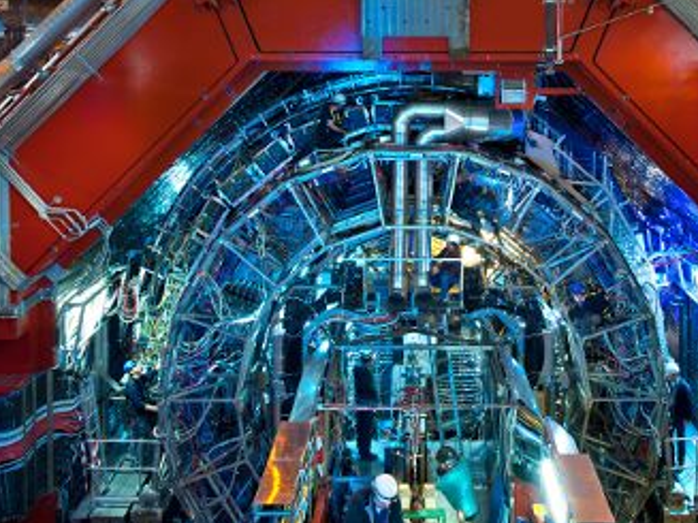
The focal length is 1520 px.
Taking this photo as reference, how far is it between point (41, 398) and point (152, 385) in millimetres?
1949

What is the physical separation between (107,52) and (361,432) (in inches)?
138

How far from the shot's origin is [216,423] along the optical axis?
11.3 meters

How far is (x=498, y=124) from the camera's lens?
35.7ft

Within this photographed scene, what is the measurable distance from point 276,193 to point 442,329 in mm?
1680

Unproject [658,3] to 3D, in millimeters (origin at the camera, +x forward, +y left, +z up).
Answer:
(9898, -2025, 1691)

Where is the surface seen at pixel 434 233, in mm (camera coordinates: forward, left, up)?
(10737, -604, 196)

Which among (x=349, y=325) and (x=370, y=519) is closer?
(x=370, y=519)

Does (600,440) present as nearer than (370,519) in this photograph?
No

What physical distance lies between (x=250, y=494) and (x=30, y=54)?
362cm

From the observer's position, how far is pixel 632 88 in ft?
32.7

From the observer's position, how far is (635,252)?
11.2 m

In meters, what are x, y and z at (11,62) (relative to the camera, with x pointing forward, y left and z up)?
(10.21, 2.24, 1.32)

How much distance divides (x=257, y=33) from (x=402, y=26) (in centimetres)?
94

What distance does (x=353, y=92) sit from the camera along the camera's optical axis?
38.9ft

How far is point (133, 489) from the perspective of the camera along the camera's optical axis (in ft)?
37.8

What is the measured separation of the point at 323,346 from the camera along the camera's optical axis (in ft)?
38.0

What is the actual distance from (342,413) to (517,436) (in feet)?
5.58

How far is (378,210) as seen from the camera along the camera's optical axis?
10739 mm

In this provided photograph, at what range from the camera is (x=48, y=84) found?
997 cm
